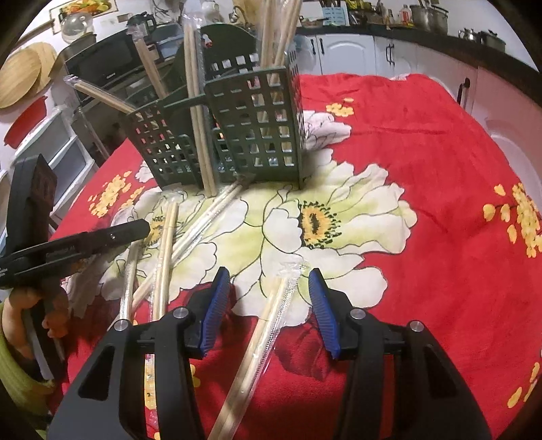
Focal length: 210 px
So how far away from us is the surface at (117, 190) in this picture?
Approximately 27.6 centimetres.

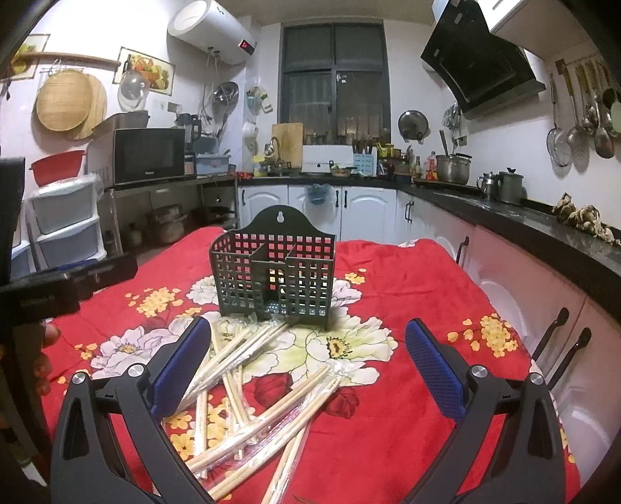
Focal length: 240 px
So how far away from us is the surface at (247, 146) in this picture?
Approximately 209.6 centimetres.

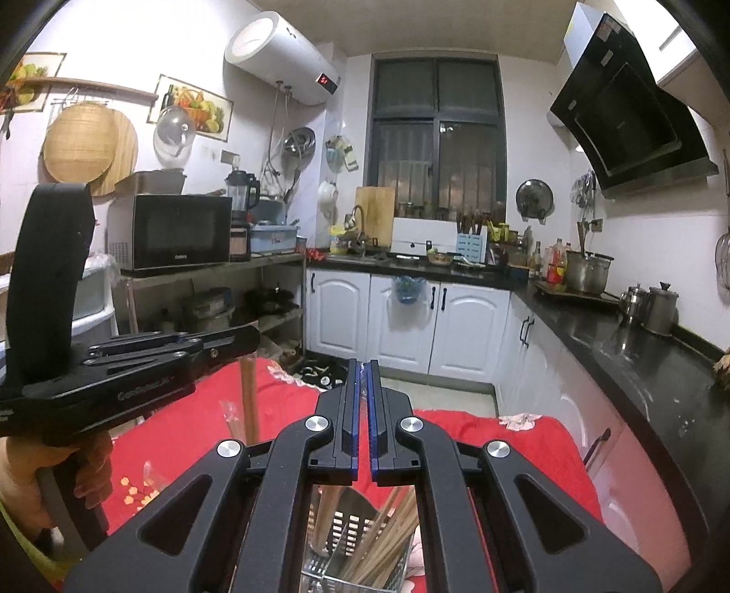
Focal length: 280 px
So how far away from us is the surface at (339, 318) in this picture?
Approximately 178.9 centimetres.

